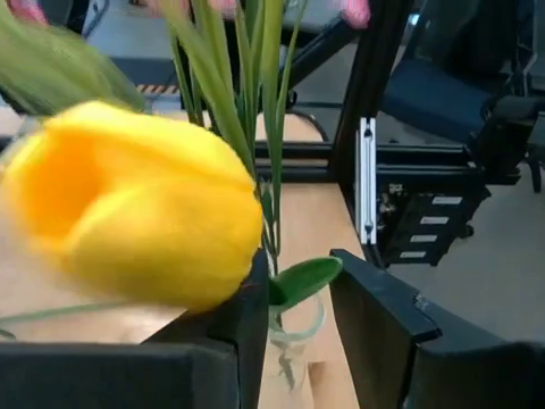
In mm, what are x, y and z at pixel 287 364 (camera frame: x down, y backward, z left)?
(144, -329, -14)

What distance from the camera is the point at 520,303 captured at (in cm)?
139.4

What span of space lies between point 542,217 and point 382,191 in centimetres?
167.8

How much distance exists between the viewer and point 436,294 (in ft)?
4.56

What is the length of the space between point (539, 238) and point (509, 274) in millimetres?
324

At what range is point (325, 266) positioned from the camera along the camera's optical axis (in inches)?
3.96

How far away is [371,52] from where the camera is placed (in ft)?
1.28

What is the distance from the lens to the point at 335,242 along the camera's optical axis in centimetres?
44.1

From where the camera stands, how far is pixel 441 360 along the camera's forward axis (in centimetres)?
5.1

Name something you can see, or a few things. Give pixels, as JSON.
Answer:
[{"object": "clear vase", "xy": [290, 330]}]

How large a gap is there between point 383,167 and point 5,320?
47.3 centimetres

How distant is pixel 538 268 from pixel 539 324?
0.961 ft

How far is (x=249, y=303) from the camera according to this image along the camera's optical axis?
72mm

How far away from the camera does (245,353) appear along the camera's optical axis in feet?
0.21

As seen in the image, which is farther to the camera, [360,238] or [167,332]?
[360,238]

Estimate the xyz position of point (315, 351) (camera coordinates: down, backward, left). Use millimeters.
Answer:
(137, -341, -39)

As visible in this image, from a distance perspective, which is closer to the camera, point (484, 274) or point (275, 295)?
point (275, 295)

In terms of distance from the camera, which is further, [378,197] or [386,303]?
[378,197]
